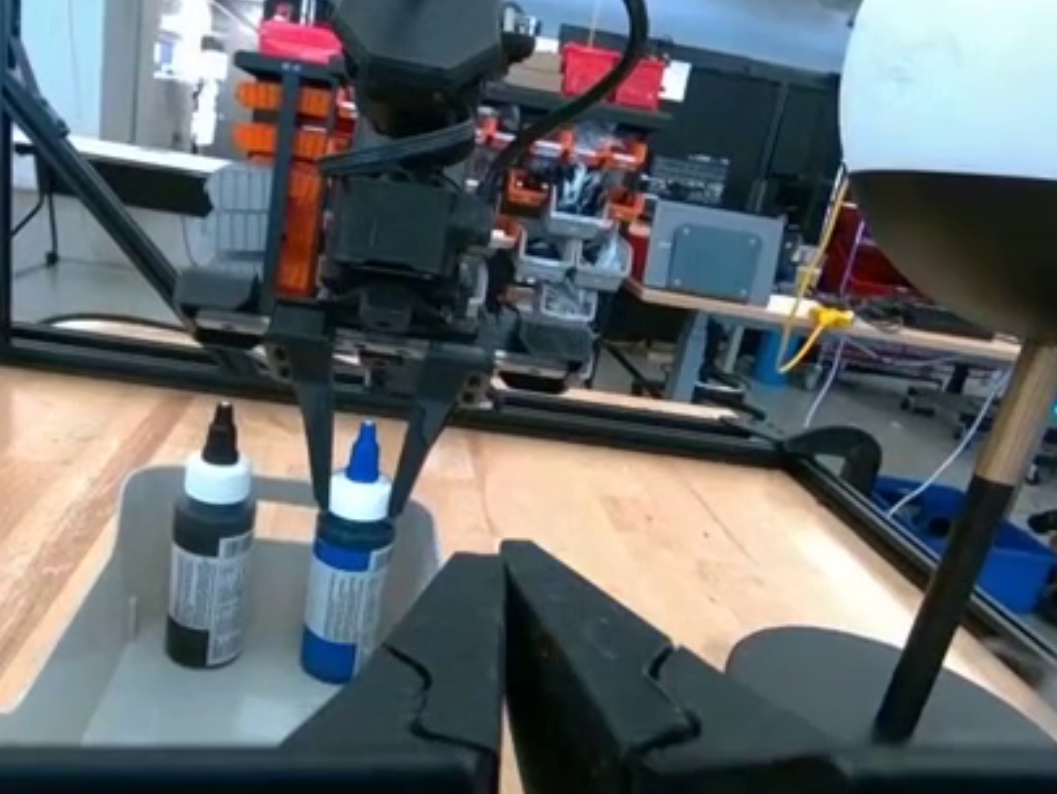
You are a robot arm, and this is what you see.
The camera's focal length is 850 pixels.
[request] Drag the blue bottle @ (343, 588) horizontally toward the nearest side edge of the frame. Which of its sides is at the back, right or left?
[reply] Right
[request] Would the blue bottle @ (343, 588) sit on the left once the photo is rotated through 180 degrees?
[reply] No
